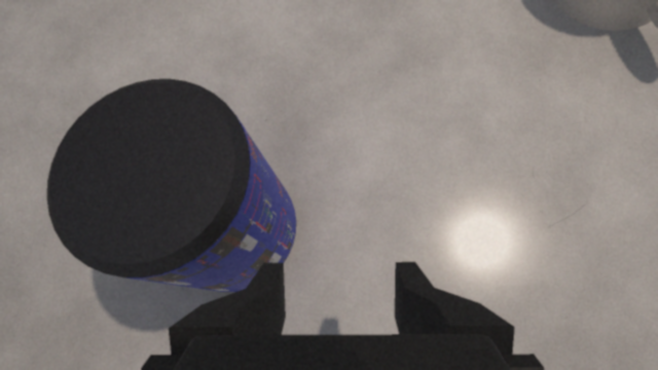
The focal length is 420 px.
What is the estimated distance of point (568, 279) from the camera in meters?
0.226

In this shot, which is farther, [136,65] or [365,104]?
[136,65]

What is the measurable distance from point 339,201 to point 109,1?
22.8cm

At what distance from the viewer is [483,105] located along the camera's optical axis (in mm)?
260

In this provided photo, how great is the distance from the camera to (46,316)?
9.66 inches

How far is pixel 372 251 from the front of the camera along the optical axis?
0.787ft

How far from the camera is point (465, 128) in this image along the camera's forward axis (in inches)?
10.08

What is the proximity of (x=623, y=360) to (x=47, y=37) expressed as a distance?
0.411 metres

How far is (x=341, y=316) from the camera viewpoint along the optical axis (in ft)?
0.758

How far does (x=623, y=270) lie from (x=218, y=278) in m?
0.209

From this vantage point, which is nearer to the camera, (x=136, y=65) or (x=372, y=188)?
(x=372, y=188)

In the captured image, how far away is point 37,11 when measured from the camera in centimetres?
31.2

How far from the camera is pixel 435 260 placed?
0.235m

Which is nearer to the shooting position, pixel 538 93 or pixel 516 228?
pixel 516 228

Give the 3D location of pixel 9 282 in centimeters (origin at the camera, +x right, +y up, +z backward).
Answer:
(-19.1, -5.8, -25.3)

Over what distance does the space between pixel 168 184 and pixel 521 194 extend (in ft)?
0.630

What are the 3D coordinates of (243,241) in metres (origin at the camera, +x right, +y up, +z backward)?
(-0.033, -0.021, -0.161)
